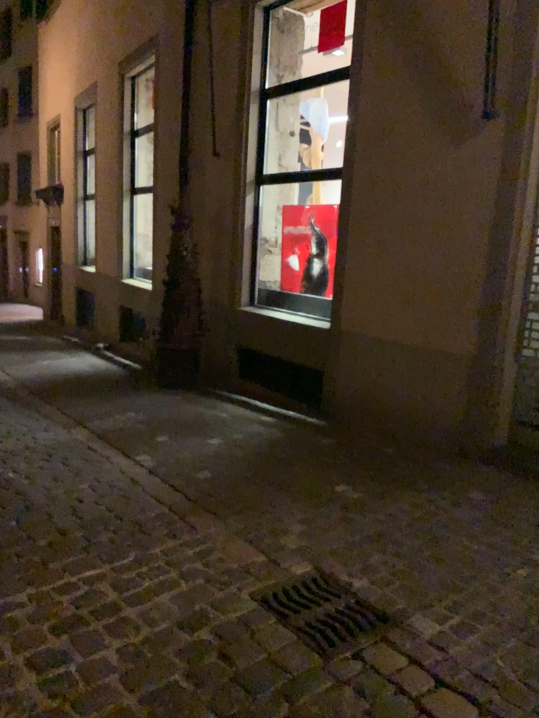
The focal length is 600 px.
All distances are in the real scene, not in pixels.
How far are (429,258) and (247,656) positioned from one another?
3.15 meters

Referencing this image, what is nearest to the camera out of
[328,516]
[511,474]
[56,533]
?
[56,533]

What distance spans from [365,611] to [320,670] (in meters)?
0.44

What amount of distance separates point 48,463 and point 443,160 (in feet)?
11.4

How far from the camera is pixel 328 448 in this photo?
4.47 m

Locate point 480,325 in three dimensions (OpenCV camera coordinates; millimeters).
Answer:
(1459, -178, 4133)

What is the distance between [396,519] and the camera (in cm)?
329

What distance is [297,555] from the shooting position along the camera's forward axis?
292 cm

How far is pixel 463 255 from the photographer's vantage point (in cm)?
421

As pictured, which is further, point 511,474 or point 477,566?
point 511,474

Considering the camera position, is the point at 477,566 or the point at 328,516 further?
the point at 328,516

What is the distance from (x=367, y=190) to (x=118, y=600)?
11.9 feet

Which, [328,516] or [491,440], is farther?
[491,440]

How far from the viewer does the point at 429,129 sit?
14.2 feet

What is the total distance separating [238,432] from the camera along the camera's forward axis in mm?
4910

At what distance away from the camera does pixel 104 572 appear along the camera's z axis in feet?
8.82

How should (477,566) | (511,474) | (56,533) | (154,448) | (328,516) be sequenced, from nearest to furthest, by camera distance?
1. (477,566)
2. (56,533)
3. (328,516)
4. (511,474)
5. (154,448)

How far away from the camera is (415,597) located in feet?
8.43

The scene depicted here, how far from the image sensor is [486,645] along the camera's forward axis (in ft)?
7.37

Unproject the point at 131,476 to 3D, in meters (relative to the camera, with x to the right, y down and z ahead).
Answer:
(-0.89, 0.82, 3.90)

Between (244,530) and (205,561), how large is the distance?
14.8 inches

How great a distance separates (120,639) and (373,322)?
3.29m

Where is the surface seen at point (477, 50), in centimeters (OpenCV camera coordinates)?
(139, -201, 400)
